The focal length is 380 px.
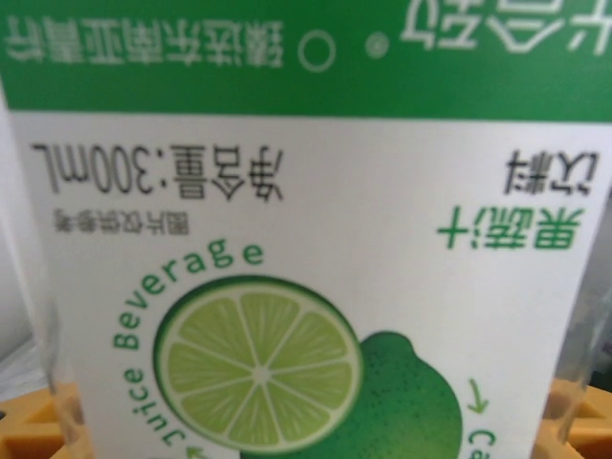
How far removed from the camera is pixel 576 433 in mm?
57

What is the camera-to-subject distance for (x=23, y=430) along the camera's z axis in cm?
5.9

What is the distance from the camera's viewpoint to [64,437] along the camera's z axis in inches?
2.26
